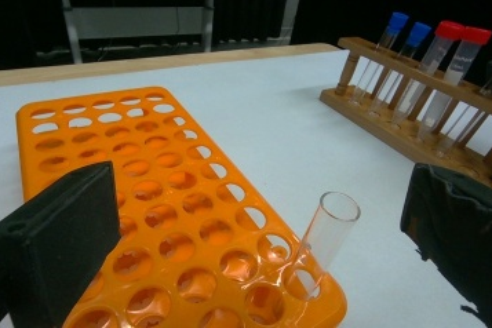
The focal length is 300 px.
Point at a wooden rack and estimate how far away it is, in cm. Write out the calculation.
Position in the image: (463, 160)
Opposite edges: (414, 160), (446, 83)
Size in pixels = sqrt((446 - 414)^2 + (160 - 83)^2) = 83 px
True size: about 8.4 cm
Distance = focal length * true size / size in pixels = 300 * 8.4 / 83 = 30.4 cm
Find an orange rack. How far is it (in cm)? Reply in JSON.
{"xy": [189, 274], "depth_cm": 14.3}
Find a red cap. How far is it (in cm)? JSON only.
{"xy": [449, 29], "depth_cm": 27.3}
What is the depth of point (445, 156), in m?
0.32
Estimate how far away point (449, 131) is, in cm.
35.4
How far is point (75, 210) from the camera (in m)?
0.07
